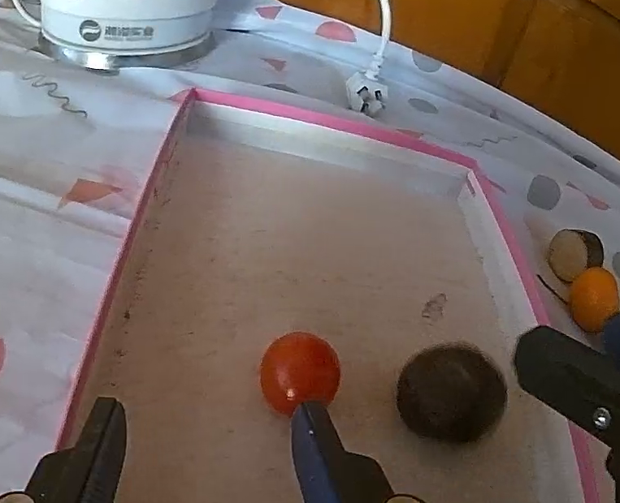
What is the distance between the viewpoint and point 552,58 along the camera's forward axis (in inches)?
17.93

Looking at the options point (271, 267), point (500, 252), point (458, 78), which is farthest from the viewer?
point (458, 78)

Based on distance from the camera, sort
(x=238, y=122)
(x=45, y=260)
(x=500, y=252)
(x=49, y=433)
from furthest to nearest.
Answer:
1. (x=238, y=122)
2. (x=500, y=252)
3. (x=45, y=260)
4. (x=49, y=433)

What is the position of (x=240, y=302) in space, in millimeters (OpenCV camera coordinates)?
(-29, 21, 207)

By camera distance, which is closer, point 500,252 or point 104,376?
point 104,376

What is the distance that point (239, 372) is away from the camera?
182 mm

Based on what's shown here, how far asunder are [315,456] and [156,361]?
0.318 feet

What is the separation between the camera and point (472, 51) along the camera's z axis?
0.470 m

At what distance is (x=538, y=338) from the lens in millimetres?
125

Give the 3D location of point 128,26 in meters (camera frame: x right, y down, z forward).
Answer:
(-0.126, -0.170, 0.325)

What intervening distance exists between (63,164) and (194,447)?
0.174 metres

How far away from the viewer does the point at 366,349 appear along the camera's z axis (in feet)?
0.688

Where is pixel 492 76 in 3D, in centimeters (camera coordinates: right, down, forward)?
(19.9, -18.3, 48.4)

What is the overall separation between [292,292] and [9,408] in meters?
0.127

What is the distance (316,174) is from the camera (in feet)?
0.961

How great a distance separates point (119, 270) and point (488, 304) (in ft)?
0.618

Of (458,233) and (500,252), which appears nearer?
(500,252)

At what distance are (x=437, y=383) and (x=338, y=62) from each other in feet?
1.148

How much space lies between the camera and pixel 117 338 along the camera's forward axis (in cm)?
17.0

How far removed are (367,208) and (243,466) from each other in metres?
0.169

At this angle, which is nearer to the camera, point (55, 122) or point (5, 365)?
point (5, 365)

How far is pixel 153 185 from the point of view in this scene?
8.36 inches

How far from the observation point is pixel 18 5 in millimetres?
363
